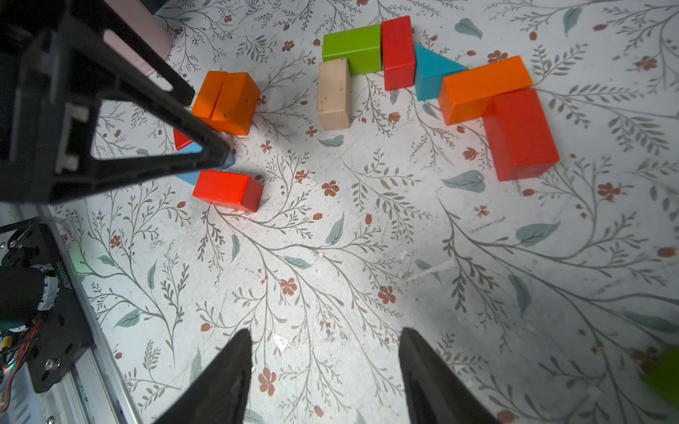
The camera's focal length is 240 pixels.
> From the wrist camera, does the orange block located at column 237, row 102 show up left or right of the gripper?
The answer is left.
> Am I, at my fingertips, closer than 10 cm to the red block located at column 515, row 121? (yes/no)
no
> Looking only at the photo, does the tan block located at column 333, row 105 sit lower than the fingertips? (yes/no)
No.
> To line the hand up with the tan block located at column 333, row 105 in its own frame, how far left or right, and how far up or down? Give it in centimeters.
To line the gripper up with the tan block located at column 333, row 105 in its own frame, it should move 0.2 cm to the right and 6.8 cm up.
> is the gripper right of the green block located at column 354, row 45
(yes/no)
no
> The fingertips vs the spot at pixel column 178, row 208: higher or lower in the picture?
In the picture, the fingertips appear lower than the spot at pixel column 178, row 208.
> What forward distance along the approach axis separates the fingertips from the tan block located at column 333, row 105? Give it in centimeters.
Something like 18.3 cm.
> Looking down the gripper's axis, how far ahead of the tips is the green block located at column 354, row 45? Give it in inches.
8.8 in from the fingertips.
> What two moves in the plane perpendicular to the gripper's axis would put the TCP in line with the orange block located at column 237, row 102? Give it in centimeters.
Move 10.3 cm to the left and 6.8 cm up.
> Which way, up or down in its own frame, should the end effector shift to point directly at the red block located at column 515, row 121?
To aim directly at the red block located at column 515, row 121, the end effector must shift, in its own frame, up.
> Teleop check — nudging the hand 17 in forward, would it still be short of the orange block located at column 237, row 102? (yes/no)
no
